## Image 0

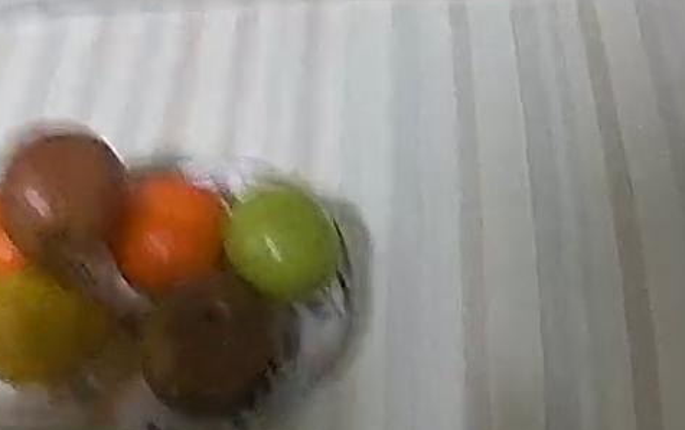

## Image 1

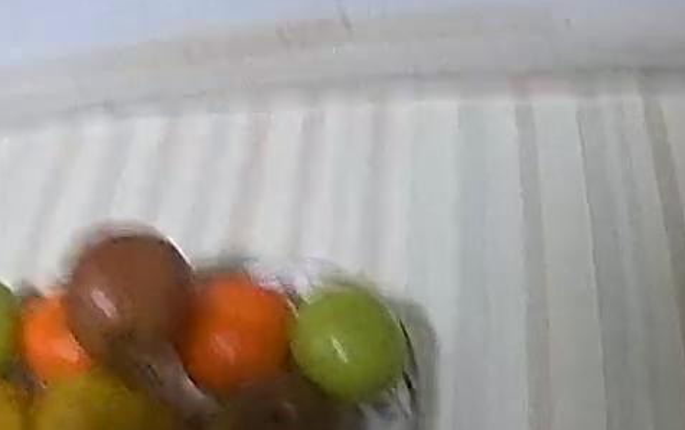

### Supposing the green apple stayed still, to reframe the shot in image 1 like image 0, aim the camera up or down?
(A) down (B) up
A

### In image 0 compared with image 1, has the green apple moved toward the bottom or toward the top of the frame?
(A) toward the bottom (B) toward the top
B

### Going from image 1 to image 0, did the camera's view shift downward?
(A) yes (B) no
A

